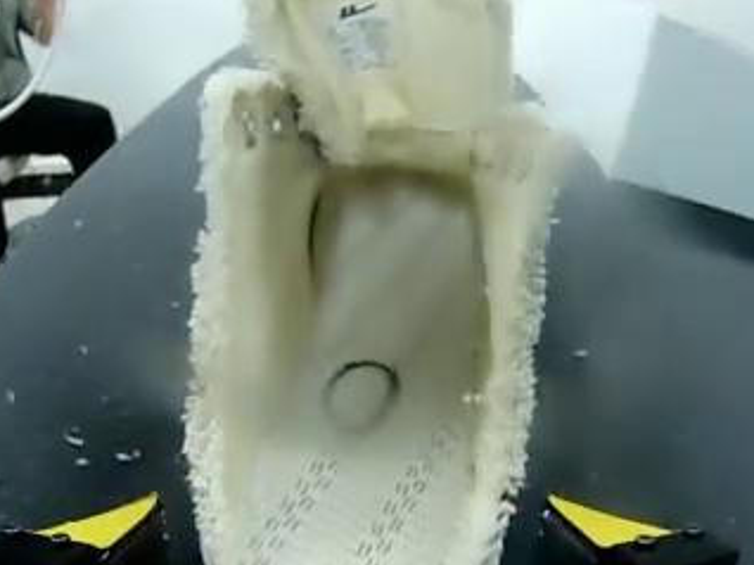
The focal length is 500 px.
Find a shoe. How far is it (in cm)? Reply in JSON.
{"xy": [361, 388], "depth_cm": 15.9}
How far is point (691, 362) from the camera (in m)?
0.21
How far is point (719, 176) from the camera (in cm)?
32.6
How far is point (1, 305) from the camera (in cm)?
19.4
